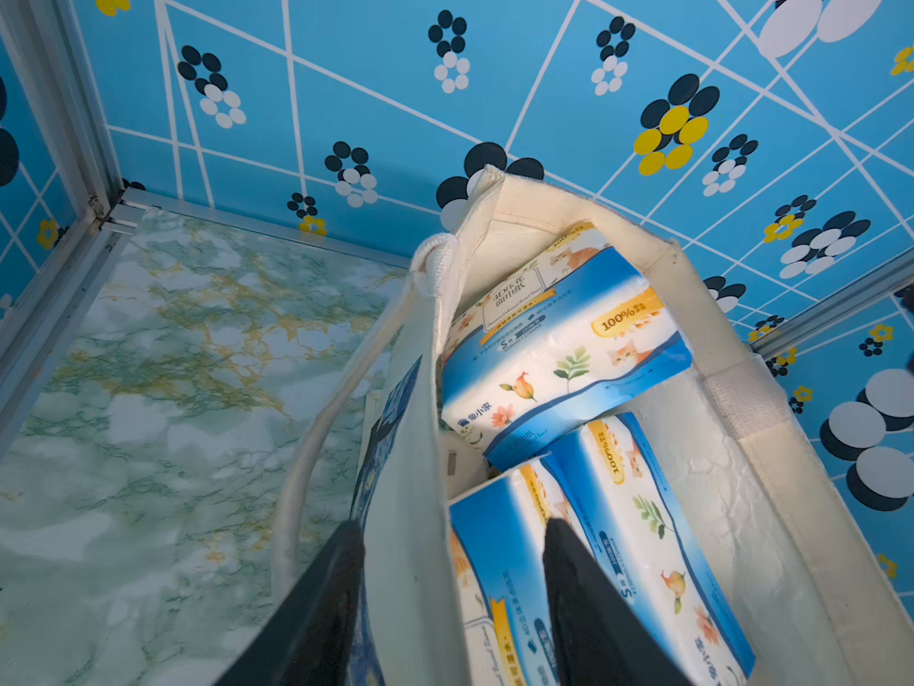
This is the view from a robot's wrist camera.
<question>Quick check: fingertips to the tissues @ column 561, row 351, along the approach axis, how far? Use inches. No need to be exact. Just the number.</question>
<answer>5</answer>
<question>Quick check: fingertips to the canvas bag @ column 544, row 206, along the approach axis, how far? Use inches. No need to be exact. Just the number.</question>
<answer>7</answer>
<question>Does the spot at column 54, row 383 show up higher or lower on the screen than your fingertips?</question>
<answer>Higher</answer>
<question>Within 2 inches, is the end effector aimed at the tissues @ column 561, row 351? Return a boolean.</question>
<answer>False</answer>
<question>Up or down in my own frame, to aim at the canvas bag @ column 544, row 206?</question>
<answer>up</answer>
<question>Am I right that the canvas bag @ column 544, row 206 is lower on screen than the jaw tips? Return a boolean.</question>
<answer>False</answer>
